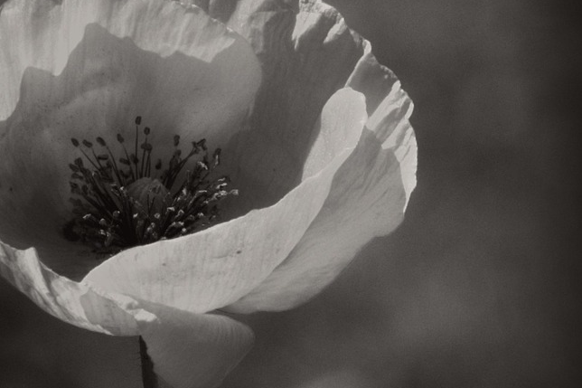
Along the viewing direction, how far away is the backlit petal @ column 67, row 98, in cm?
The camera is 26.2 cm from the backlit petal @ column 67, row 98.
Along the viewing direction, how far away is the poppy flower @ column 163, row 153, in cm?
The camera is 27.2 cm from the poppy flower @ column 163, row 153.
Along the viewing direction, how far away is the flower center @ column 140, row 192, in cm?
The camera is 26.2 cm from the flower center @ column 140, row 192.
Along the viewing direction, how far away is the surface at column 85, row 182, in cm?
The camera is 27.1 cm from the surface at column 85, row 182.
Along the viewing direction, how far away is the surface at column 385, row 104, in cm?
The camera is 24.8 cm from the surface at column 385, row 104.
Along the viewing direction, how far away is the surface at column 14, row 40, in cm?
The camera is 25.1 cm from the surface at column 14, row 40.
